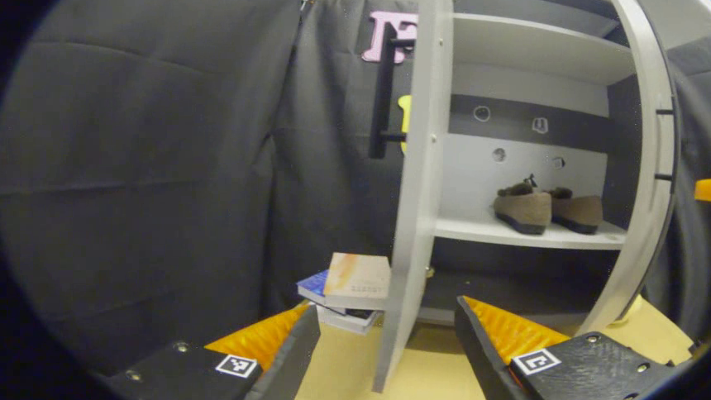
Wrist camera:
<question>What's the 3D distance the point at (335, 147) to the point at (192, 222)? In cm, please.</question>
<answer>approx. 66.2 centimeters</answer>
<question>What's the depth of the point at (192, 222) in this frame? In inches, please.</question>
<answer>approx. 30.6 inches</answer>
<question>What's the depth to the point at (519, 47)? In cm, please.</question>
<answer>approx. 41.4 centimeters</answer>
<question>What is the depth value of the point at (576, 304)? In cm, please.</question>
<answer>approx. 47.9 centimeters</answer>
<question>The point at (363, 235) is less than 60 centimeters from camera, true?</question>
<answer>no</answer>
